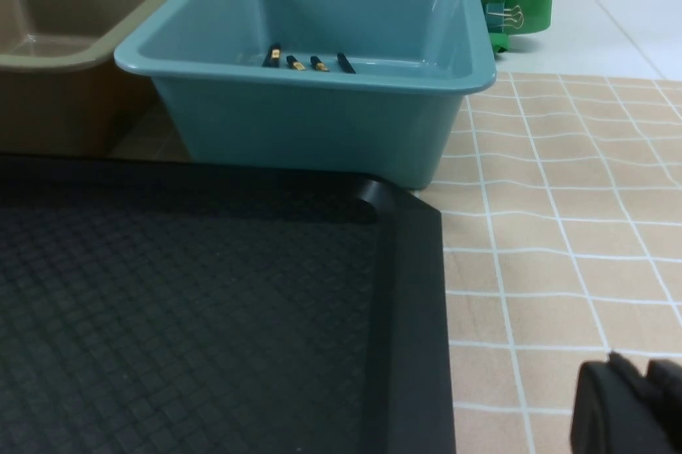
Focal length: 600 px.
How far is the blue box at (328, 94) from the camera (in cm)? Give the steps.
Real span ≈ 19.3 cm
Edges: (159, 94), (469, 94)
Span in pixels = 469 - 159 = 310 px
Distance = focal length × real span / span in pixels = 600 × 19.3 / 310 = 37.4 cm
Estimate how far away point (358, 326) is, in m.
0.320
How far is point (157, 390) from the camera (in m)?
0.280
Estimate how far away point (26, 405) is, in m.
0.270
